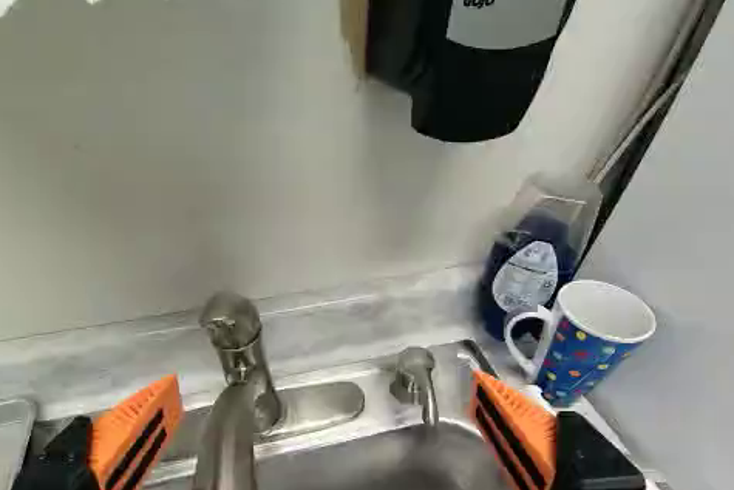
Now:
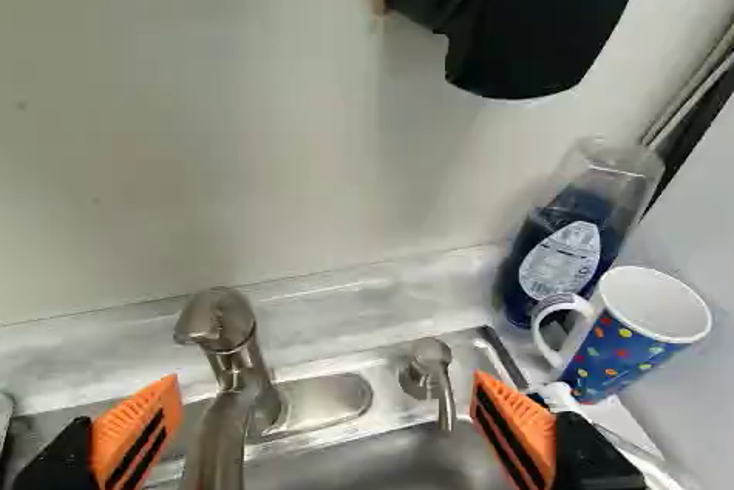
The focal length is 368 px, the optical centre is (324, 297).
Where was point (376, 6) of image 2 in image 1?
[359, 74]
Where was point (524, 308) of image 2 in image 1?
[501, 322]
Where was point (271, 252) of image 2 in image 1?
[273, 271]
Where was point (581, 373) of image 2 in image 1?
[550, 376]
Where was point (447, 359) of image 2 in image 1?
[430, 364]
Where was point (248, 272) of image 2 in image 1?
[251, 288]
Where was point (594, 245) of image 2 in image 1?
[551, 261]
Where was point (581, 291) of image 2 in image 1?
[546, 303]
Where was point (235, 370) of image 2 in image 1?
[243, 367]
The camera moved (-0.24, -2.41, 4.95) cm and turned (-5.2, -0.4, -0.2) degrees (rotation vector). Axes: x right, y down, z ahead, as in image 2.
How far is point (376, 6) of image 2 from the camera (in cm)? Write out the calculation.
In image 1: (359, 74)
Lens distortion: small
With the camera's turn undone = (359, 74) rotated by (5.2, 0.4, 0.2) degrees = (365, 25)
Parallax in y = 25 - 6 = 19 px
Pixels from centre = 25 - 297 = -272 px
Depth = (focal length * move down - pixels from centre * move ahead) / parallax = (368 * (-2.41) - (-272) * 4.95) / 19 = (-886.88 - (-1346.4)) / 19 = 459.52 / 19 = 24.2 cm
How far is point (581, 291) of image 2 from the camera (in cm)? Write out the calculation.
In image 1: (546, 303)
Lens distortion: small
With the camera's turn undone = (546, 303) rotated by (5.2, 0.4, 0.2) degrees = (550, 270)
Parallax in x = 550 - 581 = -31 px
Pixels from centre = 550 - 324 = 226 px
Depth = (focal length * move right - pixels from centre * move ahead) / parallax = (368 * (-0.24) - 226 * 4.95) / (-31) = (-88.32 - 1118.7) / (-31) = -1207.02 / (-31) = 38.9 cm
